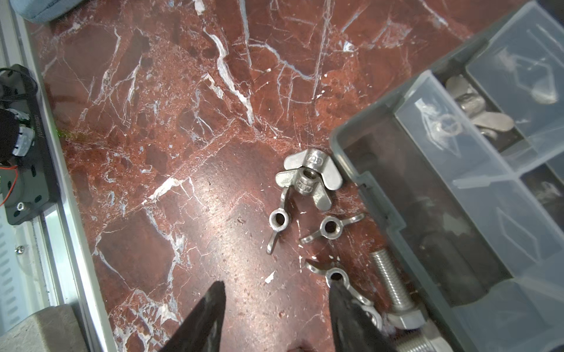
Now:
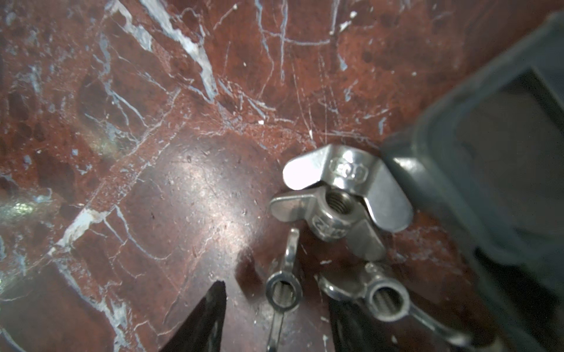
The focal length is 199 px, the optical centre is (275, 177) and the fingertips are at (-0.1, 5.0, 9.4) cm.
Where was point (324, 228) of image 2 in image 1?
[301, 186]
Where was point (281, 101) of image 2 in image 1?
[286, 127]
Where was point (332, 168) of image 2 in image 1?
[307, 159]
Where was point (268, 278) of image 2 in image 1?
[270, 214]
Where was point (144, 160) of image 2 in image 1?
[209, 153]
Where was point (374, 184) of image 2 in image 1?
[326, 167]
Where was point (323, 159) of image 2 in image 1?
[303, 155]
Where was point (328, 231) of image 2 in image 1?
[303, 187]
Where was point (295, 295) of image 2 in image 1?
[285, 222]
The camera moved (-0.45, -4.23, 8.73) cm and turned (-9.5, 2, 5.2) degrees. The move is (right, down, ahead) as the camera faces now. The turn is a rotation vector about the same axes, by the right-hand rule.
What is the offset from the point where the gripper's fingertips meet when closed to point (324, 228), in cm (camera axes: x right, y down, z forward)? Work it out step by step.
Same point in image 1: (301, 186)
Lens distortion: small
With the camera's turn undone = (301, 186) rotated by (9.5, -2, -5.2) degrees = (293, 151)
Parallax in y = 151 - 228 = -77 px
Pixels from centre = 151 - 177 = -26 px
Depth = (focal length * move down - pixels from centre * move ahead) / parallax = (199 * (-4.23) - (-26) * 8.73) / (-77) = (-841.77 - (-226.98)) / (-77) = -614.79 / (-77) = 8.0 cm
Right of the camera: about 2.0 cm
Down from the camera: about 1.9 cm
From the fingertips = (right, down, depth) - fingertips = (2.0, 1.9, 8.0) - (-0.1, 5.0, 9.4) = (2.1, -3.1, -1.4) cm
Would closing now pinch that exact spot? no
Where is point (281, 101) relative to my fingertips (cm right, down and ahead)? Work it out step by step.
Same point in image 1: (286, 127)
Lens distortion: small, but non-square pixels can throw off triangulation
Estimated depth: about 9.9 cm
Right of the camera: about 0.3 cm
Down from the camera: about -3.6 cm
From the fingertips = (right, down, depth) - fingertips = (0.3, -3.6, 9.9) - (-0.1, 5.0, 9.4) = (0.4, -8.6, 0.5) cm
Would closing now pinch that exact spot? no
